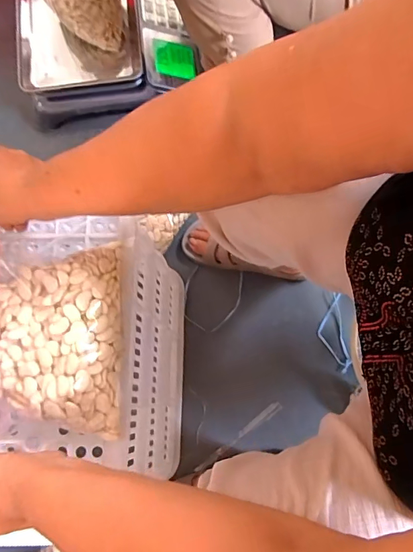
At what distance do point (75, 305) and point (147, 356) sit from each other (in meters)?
0.222

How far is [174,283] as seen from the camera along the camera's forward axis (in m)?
0.794

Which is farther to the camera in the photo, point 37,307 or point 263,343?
point 263,343

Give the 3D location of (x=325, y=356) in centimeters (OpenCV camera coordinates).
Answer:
(23.0, 15.8, 74.4)

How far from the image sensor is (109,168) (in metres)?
0.373

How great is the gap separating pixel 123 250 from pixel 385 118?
13.51 inches

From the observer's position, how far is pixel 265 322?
2.537 ft

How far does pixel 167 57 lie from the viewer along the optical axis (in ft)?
2.997

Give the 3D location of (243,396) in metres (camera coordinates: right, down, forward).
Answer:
(0.072, 0.231, 0.748)

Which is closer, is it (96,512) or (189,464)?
(96,512)

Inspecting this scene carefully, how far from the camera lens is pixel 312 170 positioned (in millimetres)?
319

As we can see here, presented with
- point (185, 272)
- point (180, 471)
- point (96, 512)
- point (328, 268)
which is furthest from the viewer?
point (185, 272)

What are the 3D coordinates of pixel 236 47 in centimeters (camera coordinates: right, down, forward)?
(5.0, -34.0, 64.9)

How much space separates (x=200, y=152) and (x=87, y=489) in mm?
271

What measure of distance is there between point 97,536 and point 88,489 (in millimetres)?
40

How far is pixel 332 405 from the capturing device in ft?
2.322

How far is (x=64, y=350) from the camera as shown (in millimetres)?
424

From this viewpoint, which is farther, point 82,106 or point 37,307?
point 82,106

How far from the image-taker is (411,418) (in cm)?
25.3

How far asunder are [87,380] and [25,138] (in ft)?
2.280

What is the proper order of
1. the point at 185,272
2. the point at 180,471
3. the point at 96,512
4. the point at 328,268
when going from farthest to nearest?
the point at 185,272 > the point at 180,471 > the point at 328,268 > the point at 96,512

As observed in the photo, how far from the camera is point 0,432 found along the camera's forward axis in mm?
482

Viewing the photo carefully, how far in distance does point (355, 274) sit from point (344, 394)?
45.8cm
